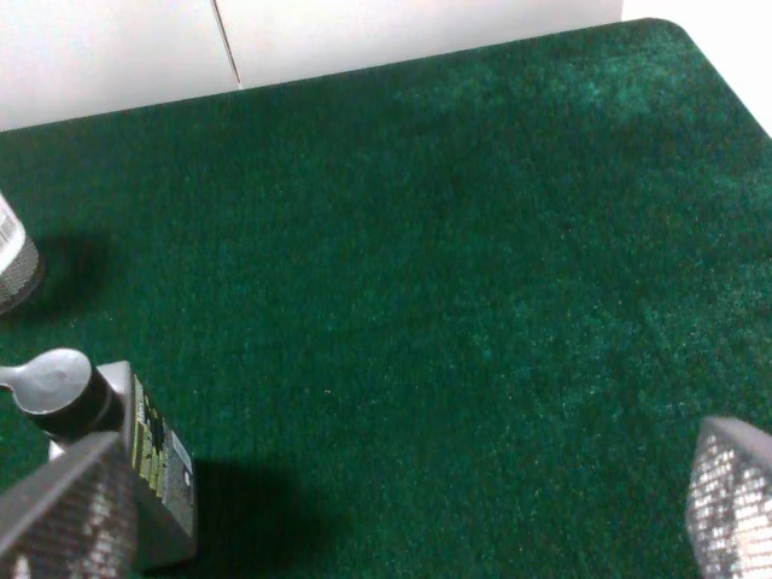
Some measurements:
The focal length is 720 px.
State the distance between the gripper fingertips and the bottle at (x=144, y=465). 0.241m
